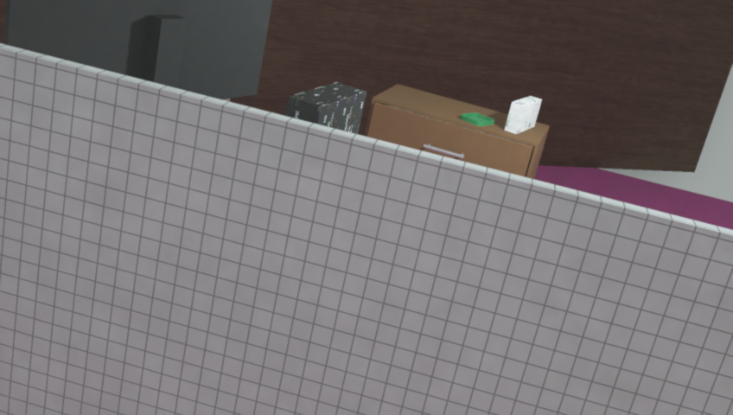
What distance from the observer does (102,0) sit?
127.7 centimetres

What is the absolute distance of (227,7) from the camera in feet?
4.970

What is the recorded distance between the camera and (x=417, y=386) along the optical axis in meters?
1.012

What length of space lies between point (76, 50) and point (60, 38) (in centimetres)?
3.6

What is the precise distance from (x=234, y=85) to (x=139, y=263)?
0.642 m

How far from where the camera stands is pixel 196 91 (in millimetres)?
1523

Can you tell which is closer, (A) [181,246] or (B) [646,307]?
(B) [646,307]

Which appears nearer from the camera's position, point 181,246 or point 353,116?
point 181,246

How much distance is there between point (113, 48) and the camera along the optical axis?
52.27 inches

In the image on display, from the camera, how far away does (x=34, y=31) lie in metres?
1.196

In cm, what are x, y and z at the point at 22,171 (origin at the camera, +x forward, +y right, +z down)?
(102.3, -39.2, -4.1)

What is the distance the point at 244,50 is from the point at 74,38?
0.389 metres

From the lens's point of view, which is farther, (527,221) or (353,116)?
(353,116)

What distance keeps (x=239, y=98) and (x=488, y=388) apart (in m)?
3.762

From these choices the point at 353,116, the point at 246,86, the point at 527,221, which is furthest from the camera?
the point at 246,86

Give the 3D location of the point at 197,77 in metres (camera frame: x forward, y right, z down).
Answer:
(1.512, -0.285, -0.219)

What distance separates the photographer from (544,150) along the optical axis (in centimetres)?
568.0

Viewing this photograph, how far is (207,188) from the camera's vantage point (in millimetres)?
986

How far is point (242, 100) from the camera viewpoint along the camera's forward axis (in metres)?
4.607

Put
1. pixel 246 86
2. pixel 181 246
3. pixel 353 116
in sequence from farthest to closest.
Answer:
pixel 246 86, pixel 353 116, pixel 181 246

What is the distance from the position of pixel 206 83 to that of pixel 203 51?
0.060 meters

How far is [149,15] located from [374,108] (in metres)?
1.412

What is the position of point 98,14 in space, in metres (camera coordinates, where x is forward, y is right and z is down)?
(1.279, -0.382, -0.275)
